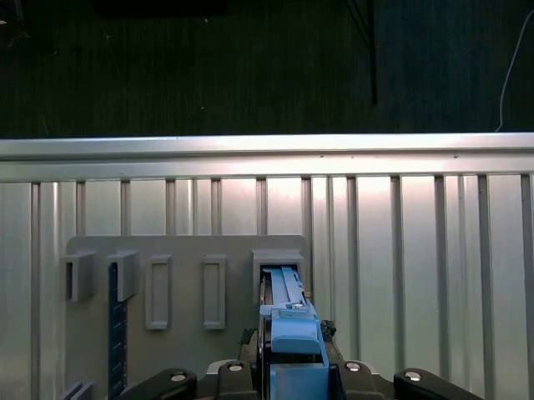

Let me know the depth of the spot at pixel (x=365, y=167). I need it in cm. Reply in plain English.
I'd say 29.2 cm.
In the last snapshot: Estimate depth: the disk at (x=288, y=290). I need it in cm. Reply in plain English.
It's roughly 18.2 cm from the lens.
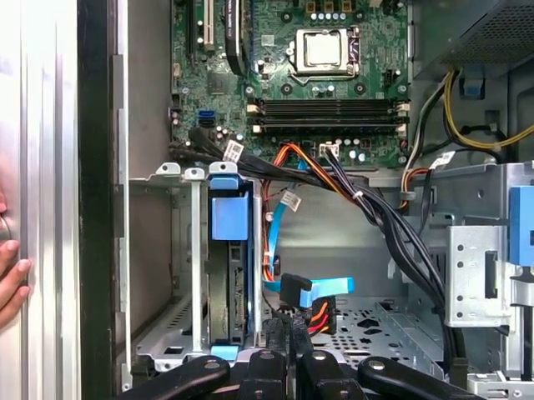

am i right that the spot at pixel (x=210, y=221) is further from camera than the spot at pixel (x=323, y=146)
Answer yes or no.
no
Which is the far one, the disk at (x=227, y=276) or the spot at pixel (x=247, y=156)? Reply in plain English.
The spot at pixel (x=247, y=156), I'd say.
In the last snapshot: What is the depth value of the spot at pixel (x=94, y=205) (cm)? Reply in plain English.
The camera is 18.8 cm from the spot at pixel (x=94, y=205).
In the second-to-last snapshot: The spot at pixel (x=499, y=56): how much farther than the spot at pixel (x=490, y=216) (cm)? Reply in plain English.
Estimated 85.9 cm.
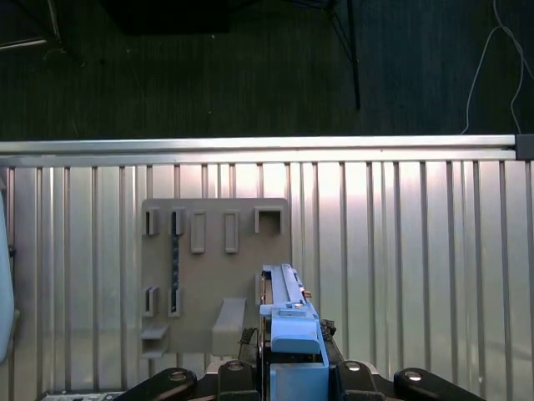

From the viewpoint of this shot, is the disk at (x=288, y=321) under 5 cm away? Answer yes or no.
no
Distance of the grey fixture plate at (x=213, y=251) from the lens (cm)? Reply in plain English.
The grey fixture plate at (x=213, y=251) sits about 45.9 cm away.
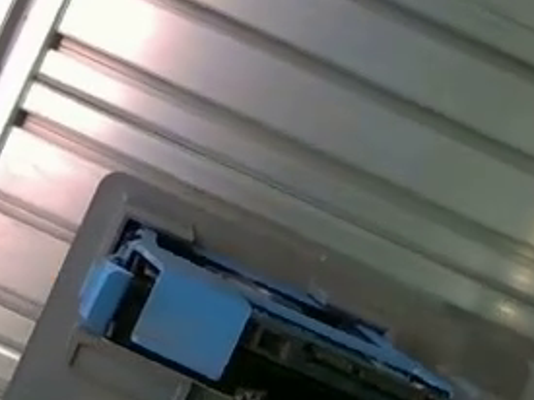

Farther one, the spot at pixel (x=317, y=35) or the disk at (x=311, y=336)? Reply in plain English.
The spot at pixel (x=317, y=35) lies farther out.
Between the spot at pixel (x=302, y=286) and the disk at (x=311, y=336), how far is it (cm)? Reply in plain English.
About 14.4 cm, straight-line.
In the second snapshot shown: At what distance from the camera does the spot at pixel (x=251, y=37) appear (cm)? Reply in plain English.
Approximately 32.0 cm.
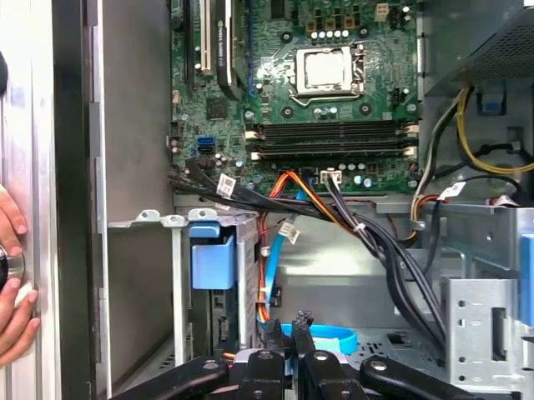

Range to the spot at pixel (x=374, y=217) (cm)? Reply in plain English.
33.1 cm.
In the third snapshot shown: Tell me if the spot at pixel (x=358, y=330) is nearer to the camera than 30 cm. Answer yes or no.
no
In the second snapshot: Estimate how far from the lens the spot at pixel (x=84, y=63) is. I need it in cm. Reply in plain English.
Its depth is about 18.7 cm.
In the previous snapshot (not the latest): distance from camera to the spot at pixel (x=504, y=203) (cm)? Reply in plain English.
It's 37.7 cm away.
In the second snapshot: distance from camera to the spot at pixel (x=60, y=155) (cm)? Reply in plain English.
It's roughly 36.7 cm from the lens.
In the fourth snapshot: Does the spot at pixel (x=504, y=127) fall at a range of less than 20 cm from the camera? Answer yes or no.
no
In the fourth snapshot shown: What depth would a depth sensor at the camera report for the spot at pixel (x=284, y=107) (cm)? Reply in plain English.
It's roughly 36.2 cm from the lens.
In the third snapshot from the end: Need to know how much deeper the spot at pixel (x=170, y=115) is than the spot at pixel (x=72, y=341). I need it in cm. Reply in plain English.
by 82.2 cm
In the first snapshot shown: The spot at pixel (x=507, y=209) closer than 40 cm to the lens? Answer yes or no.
yes
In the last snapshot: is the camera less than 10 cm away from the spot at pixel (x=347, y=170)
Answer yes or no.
no
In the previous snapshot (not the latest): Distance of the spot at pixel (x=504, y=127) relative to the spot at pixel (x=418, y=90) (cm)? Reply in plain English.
About 4.4 cm apart.
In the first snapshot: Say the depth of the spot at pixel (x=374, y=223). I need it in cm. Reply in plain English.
Its depth is about 29.1 cm.
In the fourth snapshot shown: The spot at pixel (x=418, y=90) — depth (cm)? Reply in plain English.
Depth: 36.9 cm.
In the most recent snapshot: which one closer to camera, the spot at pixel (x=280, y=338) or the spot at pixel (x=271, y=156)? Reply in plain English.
That would be the spot at pixel (x=280, y=338).
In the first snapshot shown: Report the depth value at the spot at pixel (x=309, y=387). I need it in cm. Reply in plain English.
That's 11.2 cm.
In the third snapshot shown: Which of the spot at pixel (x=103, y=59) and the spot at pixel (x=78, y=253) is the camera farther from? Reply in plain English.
That would be the spot at pixel (x=103, y=59).
